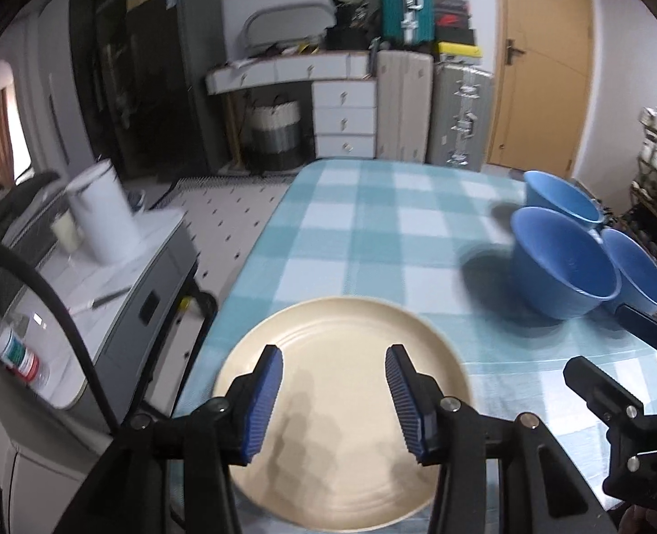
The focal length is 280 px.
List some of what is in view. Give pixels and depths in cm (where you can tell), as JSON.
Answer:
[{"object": "grey side cabinet", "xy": [147, 278], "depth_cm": 51.4}, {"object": "white canister", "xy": [102, 214], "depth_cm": 45.1}, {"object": "bottle", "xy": [16, 350]}, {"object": "teal checked cloth", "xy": [359, 232], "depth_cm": 39.5}, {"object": "wooden door", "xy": [544, 70]}]

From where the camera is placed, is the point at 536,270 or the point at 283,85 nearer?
the point at 536,270

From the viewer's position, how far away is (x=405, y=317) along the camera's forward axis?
23.6 cm

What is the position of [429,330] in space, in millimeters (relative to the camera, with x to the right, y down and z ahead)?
(86, 54, 222)

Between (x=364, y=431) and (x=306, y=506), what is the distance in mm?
77

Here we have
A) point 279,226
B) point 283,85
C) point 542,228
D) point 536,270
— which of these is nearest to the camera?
point 536,270

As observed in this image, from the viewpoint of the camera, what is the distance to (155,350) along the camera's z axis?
1.714 feet

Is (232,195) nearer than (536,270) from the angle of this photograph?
No

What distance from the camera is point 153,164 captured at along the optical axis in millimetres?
1672

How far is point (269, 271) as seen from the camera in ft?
1.12

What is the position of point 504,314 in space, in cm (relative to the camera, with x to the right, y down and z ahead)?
(20.6, 5.3, 27.4)

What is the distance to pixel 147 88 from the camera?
1.25 m

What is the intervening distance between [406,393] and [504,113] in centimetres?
223.0

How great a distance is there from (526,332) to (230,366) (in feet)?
1.02

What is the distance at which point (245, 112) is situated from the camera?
1534 millimetres

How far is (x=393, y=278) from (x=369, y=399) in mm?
156

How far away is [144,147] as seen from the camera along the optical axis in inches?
62.14

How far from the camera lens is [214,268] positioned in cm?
101.5
